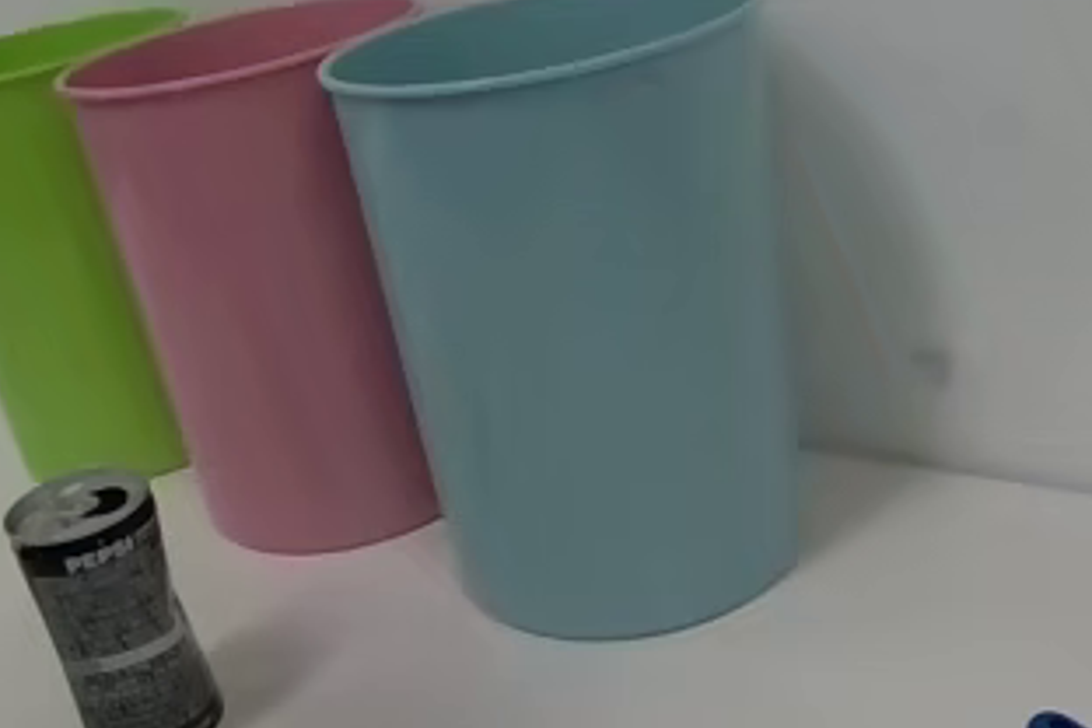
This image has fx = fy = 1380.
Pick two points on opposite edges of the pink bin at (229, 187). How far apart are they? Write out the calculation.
Physical size ≈ 26.7 cm
Edge pixels: (231, 15), (363, 541)
Size in the image = √((363 - 231)² + (541 - 15)²) = 542 px
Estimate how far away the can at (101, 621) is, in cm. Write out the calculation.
Physical size ≈ 4.4 cm
Edge pixels: (54, 641), (174, 593)
Size in the image = √((174 - 54)² + (641 - 593)²) = 129 px
Depth = focal length · physical size / size in the image = 1380 · 4.4 / 129 = 47.1 cm
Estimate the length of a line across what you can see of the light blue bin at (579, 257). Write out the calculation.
Physical size ≈ 14.3 cm
Edge pixels: (397, 333), (780, 291)
Size in the image = √((780 - 397)² + (333 - 291)²) = 385 px
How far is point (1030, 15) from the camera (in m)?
0.500
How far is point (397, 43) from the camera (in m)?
0.558
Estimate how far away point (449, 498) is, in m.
0.555
